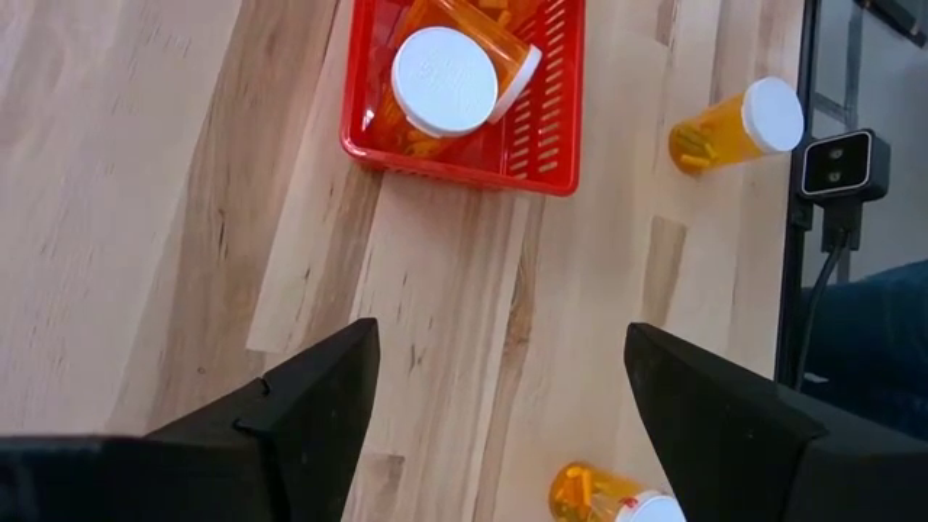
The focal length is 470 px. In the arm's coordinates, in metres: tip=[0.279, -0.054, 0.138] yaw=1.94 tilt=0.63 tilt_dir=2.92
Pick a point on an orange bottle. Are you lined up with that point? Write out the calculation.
Orange bottle: at (514, 55)
Where the gripper would land, going straight down: (382, 345)
Gap right in the image ≈ 0.051 m
Gap up in the image ≈ 0.143 m
Image right, in the arm's axes = (cos(yaw), sin(yaw)) = (cos(1.94), sin(1.94)) = (-0.361, 0.933)
Image up, in the arm's axes = (-sin(yaw), cos(yaw)) = (-0.933, -0.361)
Move = gap right × image right + gap up × image up = 0.051 × (-0.361, 0.933) + 0.143 × (-0.933, -0.361) = (-0.152, -0.004) m
New position = tip + move = (0.279, -0.054) + (-0.152, -0.004) = (0.127, -0.058) m
Length of the move = √((-0.152)² + (-0.004)²) = 0.152 m
Lined up (within 0.02 m)? 0.152 ≥ 0.02, so no
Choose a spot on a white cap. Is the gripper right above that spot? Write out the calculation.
White cap: at (442, 77)
Where the gripper would land, going straight down: (382, 345)
Gap right in the image ≈ 0.006 m
Gap up in the image ≈ 0.110 m
Image right, in the arm's axes = (cos(yaw), sin(yaw)) = (cos(1.94), sin(1.94)) = (-0.361, 0.933)
Image up, in the arm's axes = (-sin(yaw), cos(yaw)) = (-0.933, -0.361)
Move = gap right × image right + gap up × image up = 0.006 × (-0.361, 0.933) + 0.110 × (-0.933, -0.361) = (-0.105, -0.034) m
New position = tip + move = (0.279, -0.054) + (-0.105, -0.034) = (0.174, -0.088) m
Length of the move = √((-0.105)² + (-0.034)²) = 0.110 m
Lined up (within 0.02 m)? 0.110 ≥ 0.02, so no
